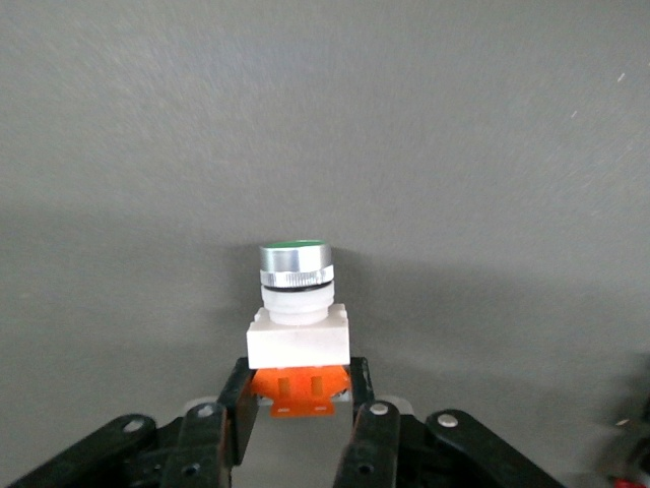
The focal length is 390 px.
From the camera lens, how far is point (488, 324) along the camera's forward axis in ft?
0.61

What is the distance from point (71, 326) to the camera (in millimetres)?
180

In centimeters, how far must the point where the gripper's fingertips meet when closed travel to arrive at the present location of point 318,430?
3.8

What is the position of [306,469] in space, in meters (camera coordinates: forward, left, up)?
(0.194, 0.011, -0.109)

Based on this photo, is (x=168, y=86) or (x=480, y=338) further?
(x=480, y=338)

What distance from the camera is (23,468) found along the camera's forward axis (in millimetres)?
190

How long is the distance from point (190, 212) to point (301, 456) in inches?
5.08

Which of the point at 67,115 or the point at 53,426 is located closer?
the point at 67,115

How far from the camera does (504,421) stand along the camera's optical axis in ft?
0.63

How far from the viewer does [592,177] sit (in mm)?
176

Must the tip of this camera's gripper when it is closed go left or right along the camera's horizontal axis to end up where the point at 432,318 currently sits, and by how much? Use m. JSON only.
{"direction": "right", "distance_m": 0.059}

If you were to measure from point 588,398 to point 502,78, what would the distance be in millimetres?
158

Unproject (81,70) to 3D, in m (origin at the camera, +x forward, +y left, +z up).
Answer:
(0.164, 0.104, 0.075)

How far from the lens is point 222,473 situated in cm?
9.3

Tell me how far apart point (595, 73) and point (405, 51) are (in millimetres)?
84

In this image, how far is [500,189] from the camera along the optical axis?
0.18 metres

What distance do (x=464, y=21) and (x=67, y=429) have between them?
260 millimetres

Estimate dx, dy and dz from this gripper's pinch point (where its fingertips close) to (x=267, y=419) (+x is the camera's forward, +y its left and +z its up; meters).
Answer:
(0.025, 0.019, -0.020)

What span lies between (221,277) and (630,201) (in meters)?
0.19

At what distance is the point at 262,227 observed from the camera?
0.576ft

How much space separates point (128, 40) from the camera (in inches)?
6.41

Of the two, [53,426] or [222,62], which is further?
[53,426]

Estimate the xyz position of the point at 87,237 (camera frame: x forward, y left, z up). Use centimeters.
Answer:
(17.4, 10.7, 0.5)

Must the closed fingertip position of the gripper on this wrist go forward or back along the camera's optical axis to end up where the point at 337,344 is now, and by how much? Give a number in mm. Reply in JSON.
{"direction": "back", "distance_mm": 19}

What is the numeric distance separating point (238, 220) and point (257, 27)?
0.266 feet
